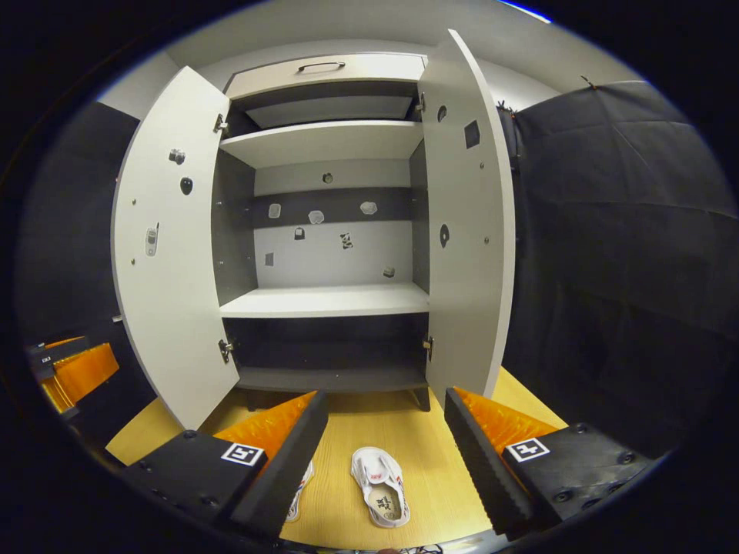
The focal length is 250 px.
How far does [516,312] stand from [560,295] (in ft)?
0.893

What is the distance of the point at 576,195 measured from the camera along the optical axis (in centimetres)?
64.1

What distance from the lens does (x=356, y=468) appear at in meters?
0.339

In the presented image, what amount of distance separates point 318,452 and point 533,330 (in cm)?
98.7

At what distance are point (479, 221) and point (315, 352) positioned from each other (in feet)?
1.926

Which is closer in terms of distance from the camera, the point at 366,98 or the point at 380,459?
the point at 380,459

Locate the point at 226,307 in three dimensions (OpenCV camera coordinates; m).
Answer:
(-0.321, 0.075, 0.482)

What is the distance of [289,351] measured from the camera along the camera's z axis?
66.5 centimetres

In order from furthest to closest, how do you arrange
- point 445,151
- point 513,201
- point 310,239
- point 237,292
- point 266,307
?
point 310,239
point 237,292
point 266,307
point 445,151
point 513,201

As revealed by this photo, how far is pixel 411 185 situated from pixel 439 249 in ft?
1.214

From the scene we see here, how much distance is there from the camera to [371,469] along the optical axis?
328 millimetres

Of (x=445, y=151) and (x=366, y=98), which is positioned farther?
(x=366, y=98)

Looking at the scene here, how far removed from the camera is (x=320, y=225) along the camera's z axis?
723 millimetres

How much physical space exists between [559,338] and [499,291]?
0.847m

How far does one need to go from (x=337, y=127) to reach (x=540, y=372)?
48.56 inches

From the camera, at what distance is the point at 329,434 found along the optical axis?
45.8 cm

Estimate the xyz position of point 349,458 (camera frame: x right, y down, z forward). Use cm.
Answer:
(-4.7, 42.7, 37.6)

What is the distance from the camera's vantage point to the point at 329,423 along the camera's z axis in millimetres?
500

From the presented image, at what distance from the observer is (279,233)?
71.9 centimetres

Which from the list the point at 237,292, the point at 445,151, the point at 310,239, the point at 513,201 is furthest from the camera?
the point at 310,239

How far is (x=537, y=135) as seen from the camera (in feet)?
2.534

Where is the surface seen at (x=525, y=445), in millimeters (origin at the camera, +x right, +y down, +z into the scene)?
(58, 72, 56)

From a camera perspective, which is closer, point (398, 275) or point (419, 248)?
point (419, 248)
